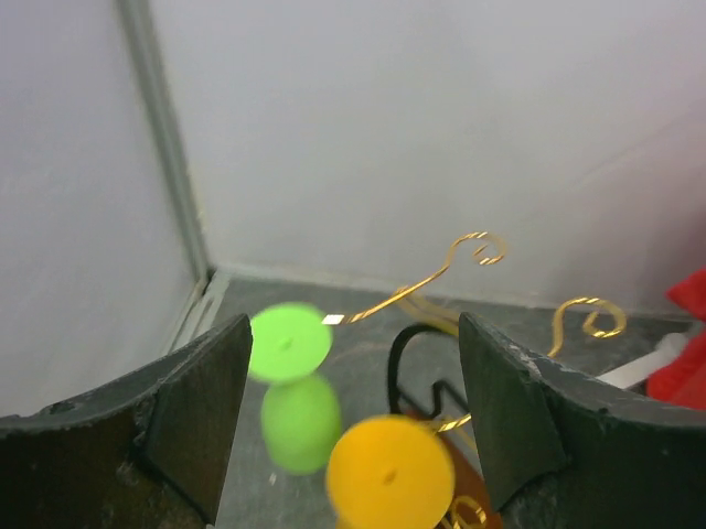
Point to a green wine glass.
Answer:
(289,342)

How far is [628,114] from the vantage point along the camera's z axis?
20.23 inches

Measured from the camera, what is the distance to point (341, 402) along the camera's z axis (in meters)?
0.583

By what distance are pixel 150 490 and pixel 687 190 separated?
2.296 feet

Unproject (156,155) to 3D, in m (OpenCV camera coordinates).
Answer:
(-0.288, -0.153, 0.605)

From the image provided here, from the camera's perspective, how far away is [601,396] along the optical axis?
77mm

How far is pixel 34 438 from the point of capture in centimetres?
5.0

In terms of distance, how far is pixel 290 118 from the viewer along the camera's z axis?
0.576 m

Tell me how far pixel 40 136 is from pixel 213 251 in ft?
1.229

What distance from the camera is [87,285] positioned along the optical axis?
1.608ft

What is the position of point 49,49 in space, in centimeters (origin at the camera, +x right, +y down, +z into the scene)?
(-29.3, -20.3, 40.1)

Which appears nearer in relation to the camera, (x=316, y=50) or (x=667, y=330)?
(x=316, y=50)

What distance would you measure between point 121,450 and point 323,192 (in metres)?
0.595

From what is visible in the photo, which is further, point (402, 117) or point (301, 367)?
point (402, 117)

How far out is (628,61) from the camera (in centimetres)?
47.6

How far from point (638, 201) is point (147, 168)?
2.226ft

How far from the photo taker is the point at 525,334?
69.3 cm

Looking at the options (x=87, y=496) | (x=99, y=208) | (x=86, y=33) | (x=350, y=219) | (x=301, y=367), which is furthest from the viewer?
(x=350, y=219)
